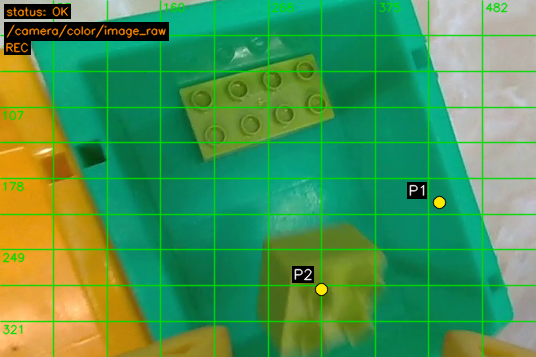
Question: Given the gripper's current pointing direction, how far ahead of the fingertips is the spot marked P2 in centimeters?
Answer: Around 2cm to go.

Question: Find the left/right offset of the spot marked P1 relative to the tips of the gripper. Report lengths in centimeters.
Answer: 4cm right to line up with the spot marked P1.

